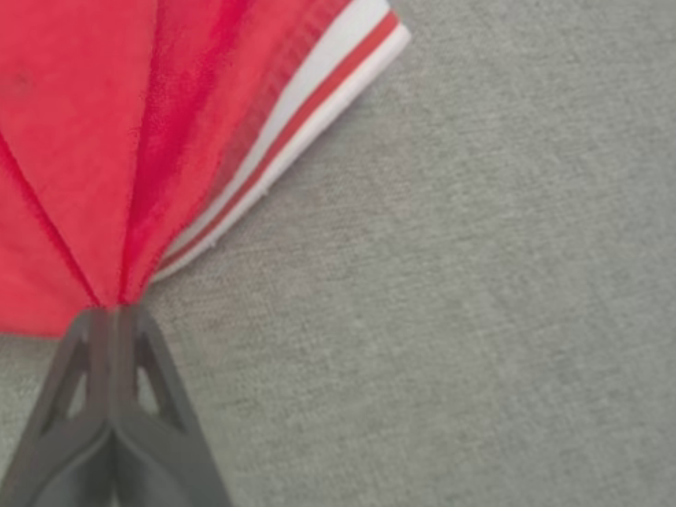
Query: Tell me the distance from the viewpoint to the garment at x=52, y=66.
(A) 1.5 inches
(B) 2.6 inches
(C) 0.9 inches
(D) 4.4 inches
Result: (D) 4.4 inches
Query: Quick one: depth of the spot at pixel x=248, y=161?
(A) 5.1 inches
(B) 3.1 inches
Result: (A) 5.1 inches
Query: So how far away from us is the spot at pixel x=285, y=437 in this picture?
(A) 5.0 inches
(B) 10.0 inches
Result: (A) 5.0 inches
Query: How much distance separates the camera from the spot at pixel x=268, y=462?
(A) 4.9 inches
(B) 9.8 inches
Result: (A) 4.9 inches
